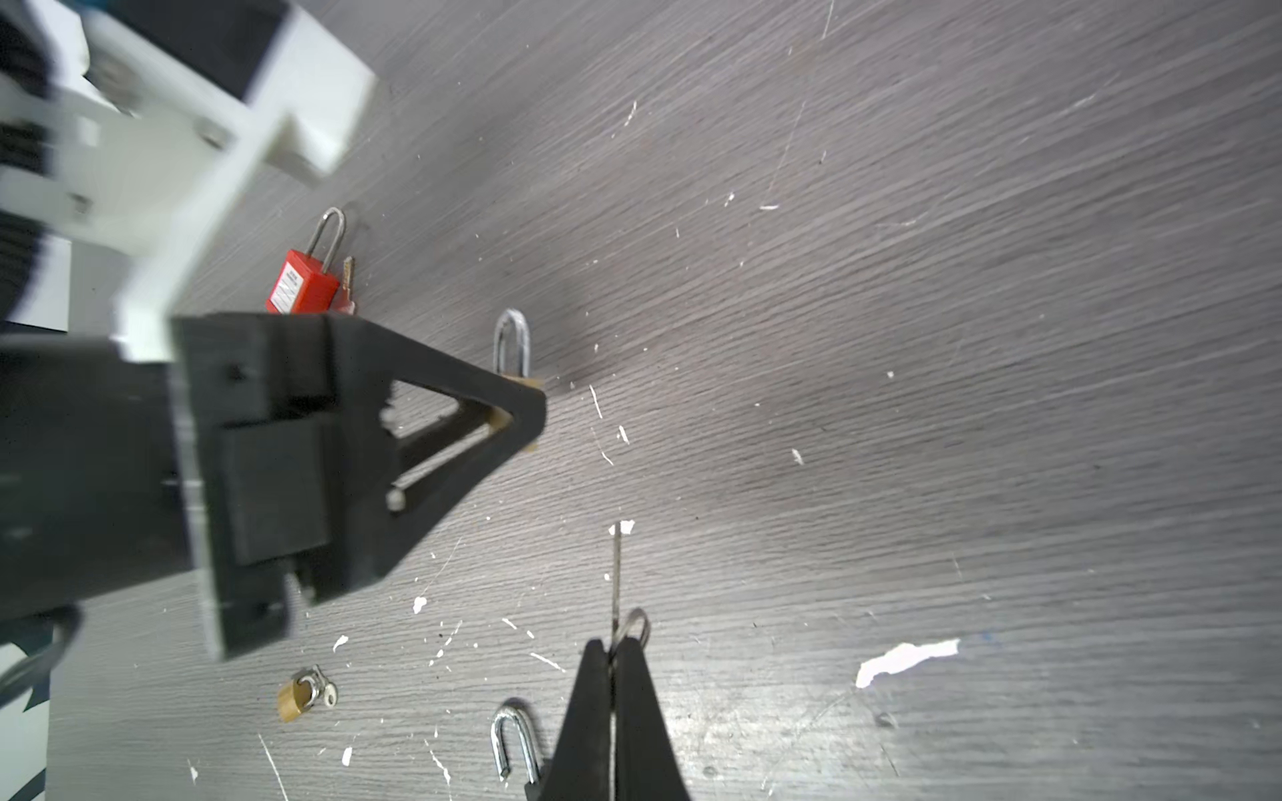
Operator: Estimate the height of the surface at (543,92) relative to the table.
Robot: 0.0 cm
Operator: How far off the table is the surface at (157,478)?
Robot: 14.6 cm
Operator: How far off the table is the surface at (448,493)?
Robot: 8.6 cm
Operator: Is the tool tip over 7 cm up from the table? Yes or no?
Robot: yes
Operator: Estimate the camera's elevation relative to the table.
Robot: 19.0 cm
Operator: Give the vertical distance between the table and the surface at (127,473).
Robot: 15.1 cm
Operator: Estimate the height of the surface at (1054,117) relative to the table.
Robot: 0.0 cm
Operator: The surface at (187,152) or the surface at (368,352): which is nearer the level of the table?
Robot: the surface at (368,352)
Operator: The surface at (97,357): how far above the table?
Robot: 15.4 cm
